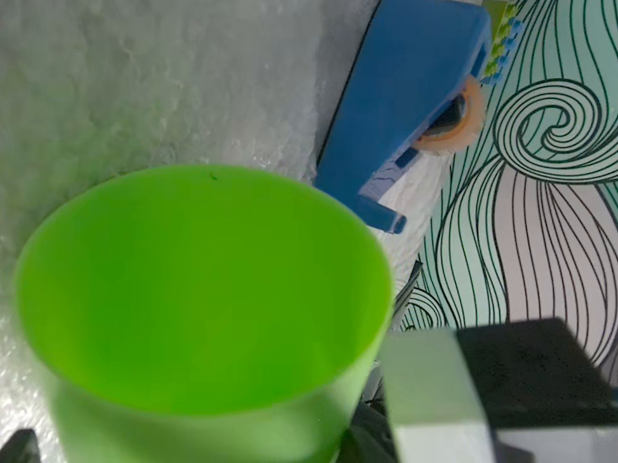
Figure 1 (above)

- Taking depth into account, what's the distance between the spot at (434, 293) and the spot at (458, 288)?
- about 3.6 cm
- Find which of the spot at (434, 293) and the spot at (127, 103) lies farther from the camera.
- the spot at (434, 293)
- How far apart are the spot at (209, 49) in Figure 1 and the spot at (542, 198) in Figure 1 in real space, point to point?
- about 61.6 cm
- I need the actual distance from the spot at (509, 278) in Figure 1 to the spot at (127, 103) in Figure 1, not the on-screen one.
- about 68.5 cm
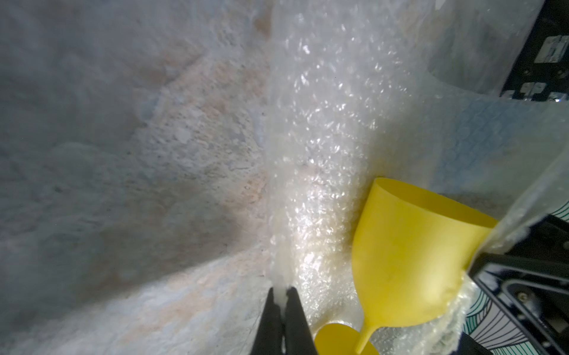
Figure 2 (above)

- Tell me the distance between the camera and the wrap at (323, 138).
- about 10.6 cm
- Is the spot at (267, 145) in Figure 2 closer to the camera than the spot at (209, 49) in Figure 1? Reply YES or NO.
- YES
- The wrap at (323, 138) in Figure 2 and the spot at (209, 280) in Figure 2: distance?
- about 9.3 cm
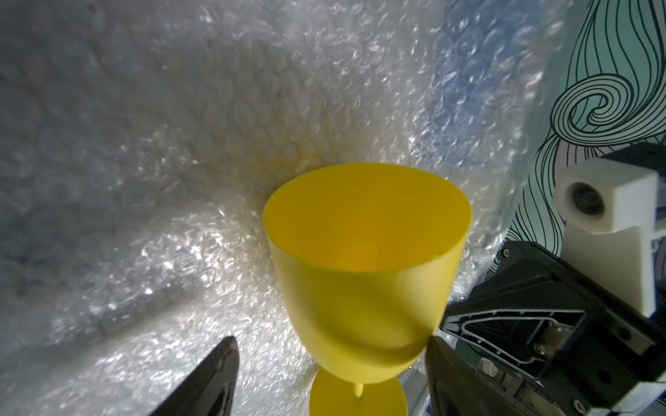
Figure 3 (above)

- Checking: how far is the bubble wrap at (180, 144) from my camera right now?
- about 8.5 cm
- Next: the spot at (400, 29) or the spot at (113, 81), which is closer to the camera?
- the spot at (113, 81)
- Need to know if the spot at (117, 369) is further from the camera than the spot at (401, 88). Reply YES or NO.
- NO
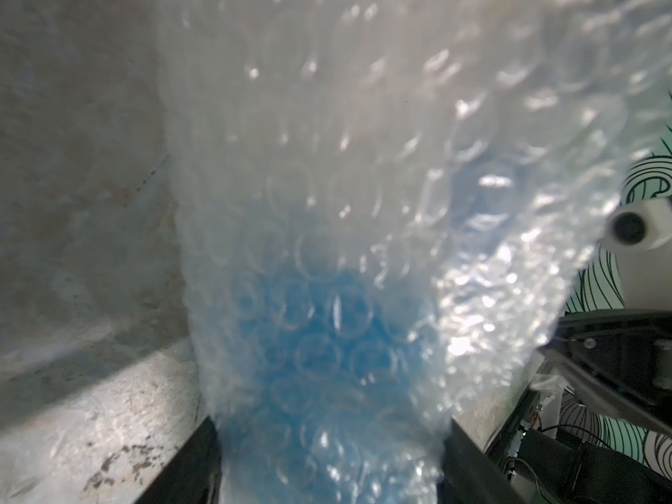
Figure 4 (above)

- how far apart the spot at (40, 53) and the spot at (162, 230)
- about 5.4 cm
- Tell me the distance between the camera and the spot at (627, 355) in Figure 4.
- about 18.4 cm
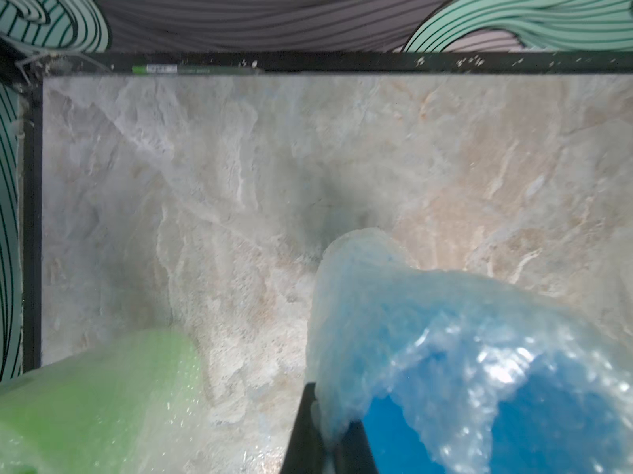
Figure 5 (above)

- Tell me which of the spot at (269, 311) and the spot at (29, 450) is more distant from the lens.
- the spot at (269, 311)
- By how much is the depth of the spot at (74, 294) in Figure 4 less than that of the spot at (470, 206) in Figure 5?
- 21.1 cm
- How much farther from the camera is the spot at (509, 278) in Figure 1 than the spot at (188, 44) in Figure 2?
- 64.6 cm
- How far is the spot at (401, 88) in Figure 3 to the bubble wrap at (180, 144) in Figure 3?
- about 13.0 cm
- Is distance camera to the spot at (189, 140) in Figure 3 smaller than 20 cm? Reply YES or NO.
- YES
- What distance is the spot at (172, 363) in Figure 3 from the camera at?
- about 11.0 cm
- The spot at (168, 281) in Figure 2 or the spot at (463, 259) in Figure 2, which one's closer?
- the spot at (168, 281) in Figure 2
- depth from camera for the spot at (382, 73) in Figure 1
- about 21.9 cm
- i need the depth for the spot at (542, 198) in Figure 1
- about 66.0 cm
